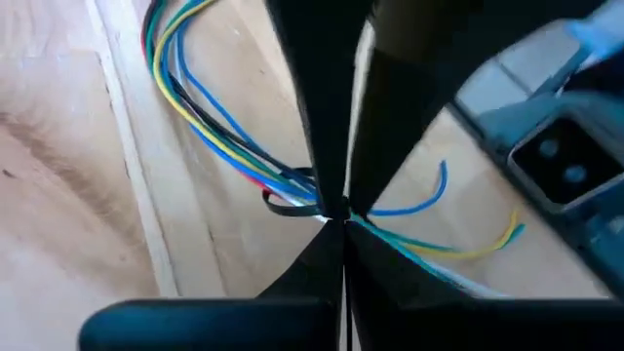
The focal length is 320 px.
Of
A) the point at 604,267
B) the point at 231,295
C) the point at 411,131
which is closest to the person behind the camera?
the point at 411,131

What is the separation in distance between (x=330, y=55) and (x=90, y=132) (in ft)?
0.451

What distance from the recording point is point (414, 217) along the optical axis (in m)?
0.171

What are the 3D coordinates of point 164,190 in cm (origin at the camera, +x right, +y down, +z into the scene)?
(-6.8, 0.5, 14.3)

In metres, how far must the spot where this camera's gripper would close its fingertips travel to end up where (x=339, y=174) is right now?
0.023

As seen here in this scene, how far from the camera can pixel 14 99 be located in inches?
5.86

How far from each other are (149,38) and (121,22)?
0.025 m

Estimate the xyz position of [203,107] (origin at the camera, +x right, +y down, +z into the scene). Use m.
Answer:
(-0.062, -0.040, 0.176)

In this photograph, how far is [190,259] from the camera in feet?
0.427

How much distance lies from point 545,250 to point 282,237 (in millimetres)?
155

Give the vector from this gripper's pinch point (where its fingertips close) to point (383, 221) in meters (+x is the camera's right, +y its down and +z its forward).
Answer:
(0.026, 0.003, 0.054)

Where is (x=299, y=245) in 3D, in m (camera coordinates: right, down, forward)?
(-0.007, 0.031, 0.146)

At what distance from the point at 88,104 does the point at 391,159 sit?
154 mm

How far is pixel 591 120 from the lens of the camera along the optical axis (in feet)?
0.529

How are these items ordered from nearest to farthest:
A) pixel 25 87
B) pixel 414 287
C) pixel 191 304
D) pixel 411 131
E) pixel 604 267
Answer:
pixel 191 304 → pixel 414 287 → pixel 411 131 → pixel 25 87 → pixel 604 267

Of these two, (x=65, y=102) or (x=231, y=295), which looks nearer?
(x=231, y=295)

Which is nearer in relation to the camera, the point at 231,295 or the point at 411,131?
the point at 411,131

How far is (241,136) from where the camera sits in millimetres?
171

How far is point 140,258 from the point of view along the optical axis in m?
0.125

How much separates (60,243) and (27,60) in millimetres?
109

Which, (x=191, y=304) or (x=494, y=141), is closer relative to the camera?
(x=191, y=304)

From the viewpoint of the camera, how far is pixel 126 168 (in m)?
0.144

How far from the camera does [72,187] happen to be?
0.133 meters

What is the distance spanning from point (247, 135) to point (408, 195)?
0.314ft

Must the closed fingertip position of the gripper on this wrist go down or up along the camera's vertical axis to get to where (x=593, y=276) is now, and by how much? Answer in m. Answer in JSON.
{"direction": "down", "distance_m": 0.037}

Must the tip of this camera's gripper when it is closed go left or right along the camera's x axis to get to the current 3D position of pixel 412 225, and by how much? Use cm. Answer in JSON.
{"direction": "right", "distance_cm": 4.2}

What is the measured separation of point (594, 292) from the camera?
0.174 metres
